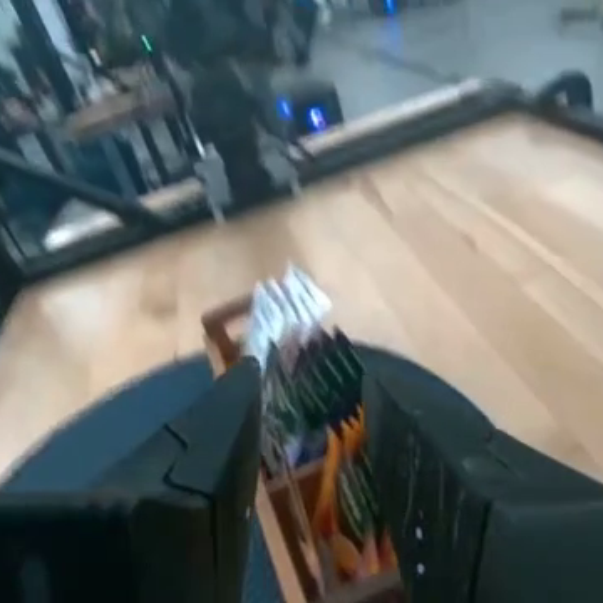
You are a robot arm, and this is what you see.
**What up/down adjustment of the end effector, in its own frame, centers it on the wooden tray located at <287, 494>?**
Down 5.3 inches.

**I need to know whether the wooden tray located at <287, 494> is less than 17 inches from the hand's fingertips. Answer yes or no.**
Yes.

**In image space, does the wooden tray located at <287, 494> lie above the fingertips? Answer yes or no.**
No.

